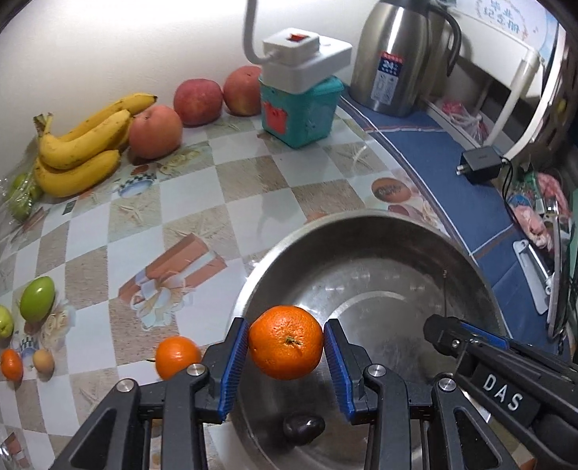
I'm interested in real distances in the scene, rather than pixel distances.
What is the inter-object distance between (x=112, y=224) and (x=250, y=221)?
0.505 ft

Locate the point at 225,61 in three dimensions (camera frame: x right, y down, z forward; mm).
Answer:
(-100, -290, 314)

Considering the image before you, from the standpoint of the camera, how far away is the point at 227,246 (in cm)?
20.3

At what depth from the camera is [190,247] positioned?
0.20 meters

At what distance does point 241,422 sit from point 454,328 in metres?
0.14

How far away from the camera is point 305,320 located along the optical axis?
0.11m

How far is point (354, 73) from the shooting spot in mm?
363

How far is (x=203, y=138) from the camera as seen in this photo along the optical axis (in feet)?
0.96

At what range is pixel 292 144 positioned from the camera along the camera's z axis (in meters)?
0.28

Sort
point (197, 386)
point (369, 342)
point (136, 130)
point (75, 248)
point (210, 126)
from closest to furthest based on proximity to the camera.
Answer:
point (197, 386), point (369, 342), point (75, 248), point (136, 130), point (210, 126)

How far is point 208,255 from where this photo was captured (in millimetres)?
198

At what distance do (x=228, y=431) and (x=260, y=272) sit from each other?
119 mm

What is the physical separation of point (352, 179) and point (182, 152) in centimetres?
21.0

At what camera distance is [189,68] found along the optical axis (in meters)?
0.30

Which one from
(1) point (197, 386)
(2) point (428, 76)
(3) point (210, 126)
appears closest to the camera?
(1) point (197, 386)

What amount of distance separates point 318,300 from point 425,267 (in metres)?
0.11

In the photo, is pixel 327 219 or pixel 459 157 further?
pixel 459 157

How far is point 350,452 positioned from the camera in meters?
0.12

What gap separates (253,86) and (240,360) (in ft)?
1.08

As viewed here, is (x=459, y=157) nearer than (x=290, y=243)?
No

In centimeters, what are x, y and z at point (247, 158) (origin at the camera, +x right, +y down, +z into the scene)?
(-4.8, -8.9, 26.8)

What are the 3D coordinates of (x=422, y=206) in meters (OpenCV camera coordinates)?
(0.154, -0.036, 0.248)

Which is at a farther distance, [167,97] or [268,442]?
[167,97]
